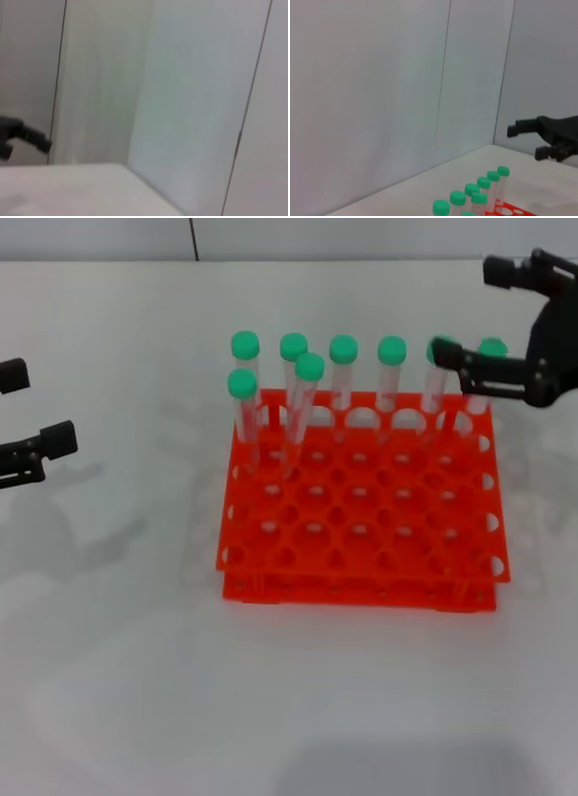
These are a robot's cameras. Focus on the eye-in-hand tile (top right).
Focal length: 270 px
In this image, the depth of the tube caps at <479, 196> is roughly 369 mm.
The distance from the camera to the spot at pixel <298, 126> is 422 mm.
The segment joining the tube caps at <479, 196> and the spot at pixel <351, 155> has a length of 259 mm.
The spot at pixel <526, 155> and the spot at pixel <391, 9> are 675 mm apart.
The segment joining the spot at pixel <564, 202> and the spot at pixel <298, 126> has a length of 580 mm.
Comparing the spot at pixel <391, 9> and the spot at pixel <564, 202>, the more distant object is the spot at pixel <564, 202>.
